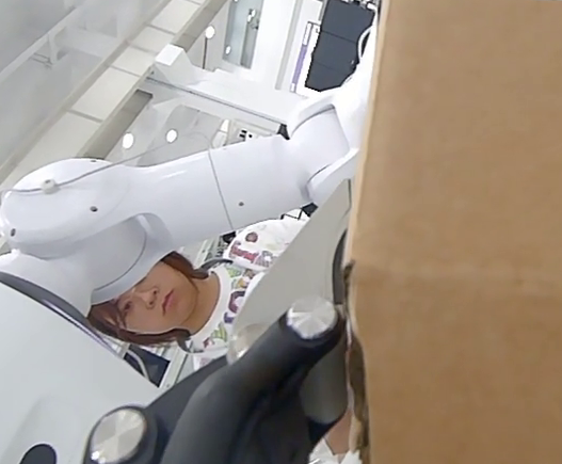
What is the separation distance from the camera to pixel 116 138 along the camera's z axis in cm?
568.6

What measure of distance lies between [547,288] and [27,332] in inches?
16.61

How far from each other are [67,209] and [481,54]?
0.48 meters

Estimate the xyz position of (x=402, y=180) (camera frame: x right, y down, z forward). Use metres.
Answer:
(0.017, -0.007, 0.071)

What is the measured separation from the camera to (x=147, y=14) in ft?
20.61

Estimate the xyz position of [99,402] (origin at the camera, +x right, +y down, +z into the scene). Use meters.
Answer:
(-0.131, 0.123, 0.417)

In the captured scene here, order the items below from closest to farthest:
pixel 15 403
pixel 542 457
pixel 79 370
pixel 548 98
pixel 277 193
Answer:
pixel 542 457 < pixel 548 98 < pixel 15 403 < pixel 79 370 < pixel 277 193

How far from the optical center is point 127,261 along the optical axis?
557 mm

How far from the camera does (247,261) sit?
1057 millimetres

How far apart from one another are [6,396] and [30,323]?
6.1 centimetres

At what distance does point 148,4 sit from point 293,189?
6.49 metres

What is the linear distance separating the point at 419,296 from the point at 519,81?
49 millimetres

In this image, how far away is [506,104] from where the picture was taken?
80 millimetres

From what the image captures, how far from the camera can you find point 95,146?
5.57 metres

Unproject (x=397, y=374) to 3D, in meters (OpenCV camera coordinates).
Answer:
(0.013, 0.016, 0.058)

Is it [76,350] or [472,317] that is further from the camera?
[76,350]

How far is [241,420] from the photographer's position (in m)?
0.07

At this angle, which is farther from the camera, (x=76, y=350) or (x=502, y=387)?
(x=76, y=350)

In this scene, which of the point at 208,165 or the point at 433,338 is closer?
the point at 433,338

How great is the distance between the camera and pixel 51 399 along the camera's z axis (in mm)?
393

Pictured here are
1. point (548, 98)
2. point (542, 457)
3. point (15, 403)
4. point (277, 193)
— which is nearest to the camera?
point (542, 457)

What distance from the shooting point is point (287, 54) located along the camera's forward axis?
20.066 ft

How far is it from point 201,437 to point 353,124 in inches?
17.74
